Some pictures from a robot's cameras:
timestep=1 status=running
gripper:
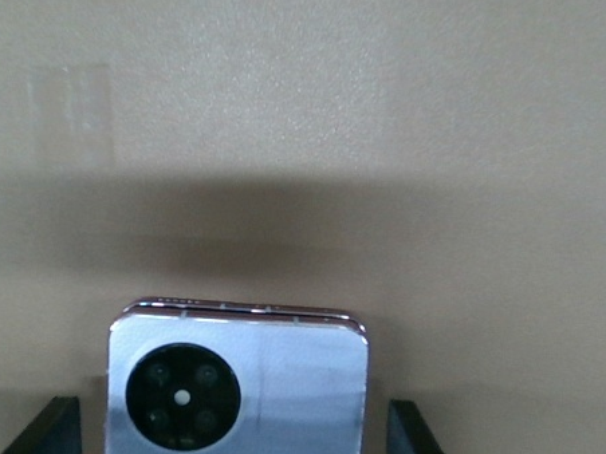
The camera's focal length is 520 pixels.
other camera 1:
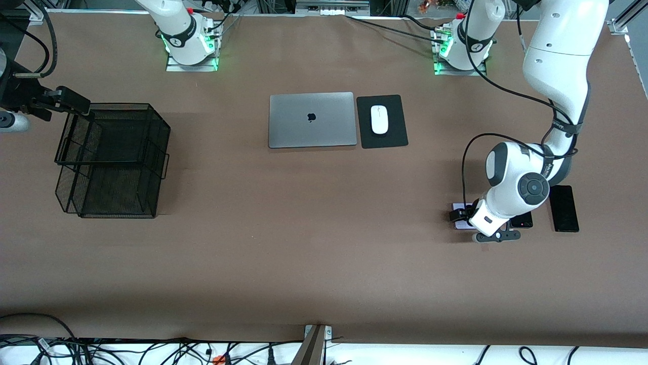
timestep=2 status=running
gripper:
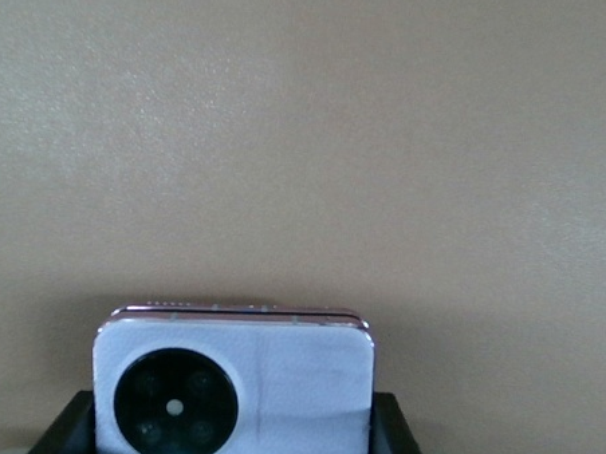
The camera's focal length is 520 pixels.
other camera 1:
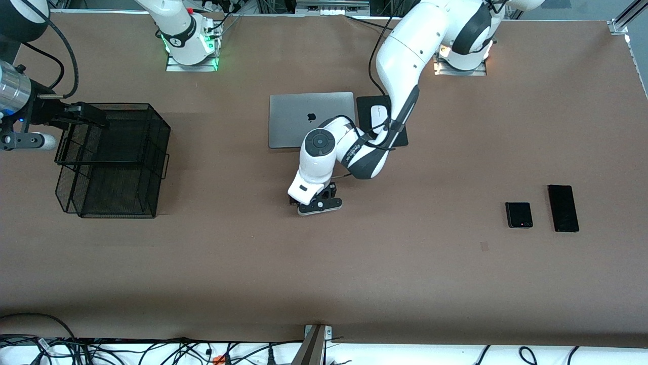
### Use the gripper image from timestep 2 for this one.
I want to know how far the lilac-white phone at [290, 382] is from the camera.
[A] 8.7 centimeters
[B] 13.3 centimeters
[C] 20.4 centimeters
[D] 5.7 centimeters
B

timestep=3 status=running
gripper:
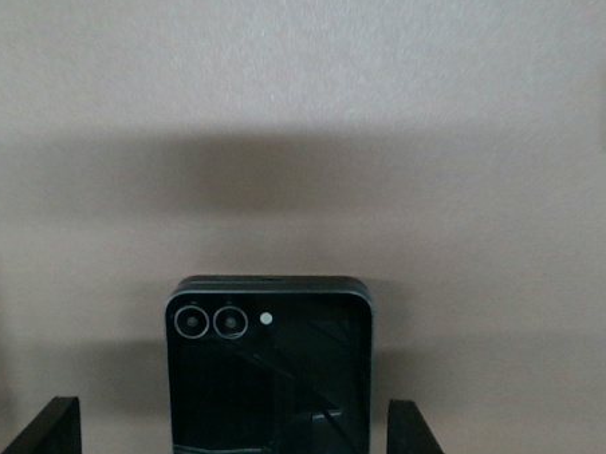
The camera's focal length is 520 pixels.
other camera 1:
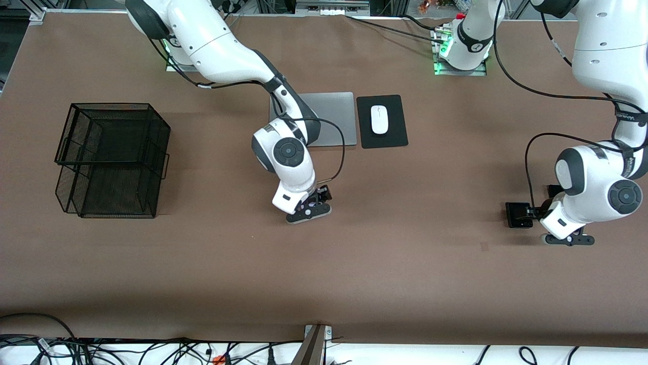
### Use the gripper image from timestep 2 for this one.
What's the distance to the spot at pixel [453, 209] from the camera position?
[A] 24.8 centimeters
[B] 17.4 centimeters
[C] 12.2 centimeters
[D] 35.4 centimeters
B

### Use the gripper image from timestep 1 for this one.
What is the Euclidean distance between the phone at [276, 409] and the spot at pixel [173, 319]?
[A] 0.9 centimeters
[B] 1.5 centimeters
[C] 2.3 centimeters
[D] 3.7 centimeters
D

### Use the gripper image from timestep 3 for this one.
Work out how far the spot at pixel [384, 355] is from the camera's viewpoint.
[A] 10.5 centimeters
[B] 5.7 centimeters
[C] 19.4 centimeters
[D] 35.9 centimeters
C

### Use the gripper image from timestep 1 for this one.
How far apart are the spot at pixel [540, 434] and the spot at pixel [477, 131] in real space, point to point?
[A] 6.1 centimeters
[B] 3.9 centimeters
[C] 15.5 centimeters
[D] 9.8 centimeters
D

